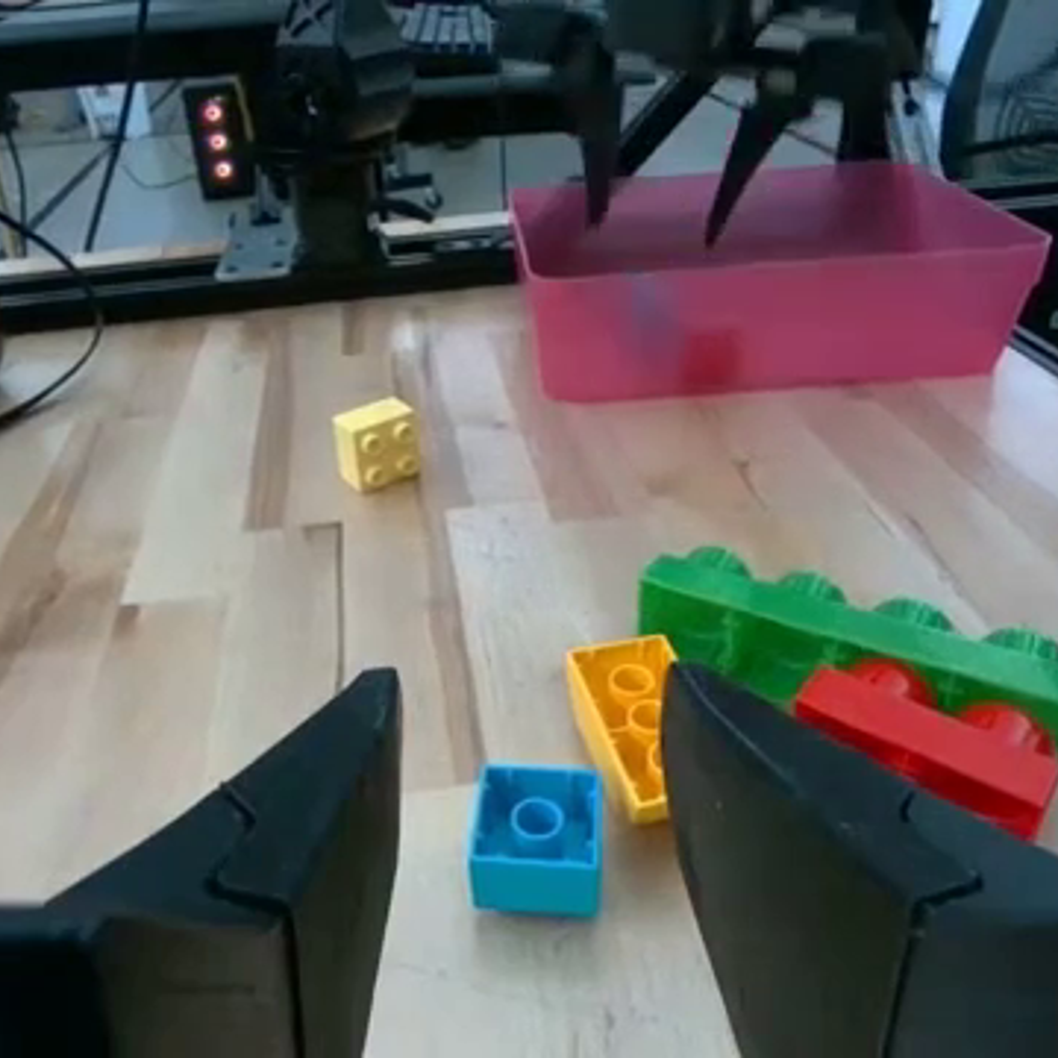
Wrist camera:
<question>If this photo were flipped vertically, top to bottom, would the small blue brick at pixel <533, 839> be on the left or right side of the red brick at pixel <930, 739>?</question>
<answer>left</answer>
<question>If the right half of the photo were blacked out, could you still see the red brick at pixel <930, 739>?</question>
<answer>no</answer>
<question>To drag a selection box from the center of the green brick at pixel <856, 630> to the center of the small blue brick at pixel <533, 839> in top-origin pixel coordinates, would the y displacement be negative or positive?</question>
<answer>positive</answer>
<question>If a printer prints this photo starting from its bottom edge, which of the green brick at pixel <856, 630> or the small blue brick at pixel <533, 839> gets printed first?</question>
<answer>the small blue brick</answer>
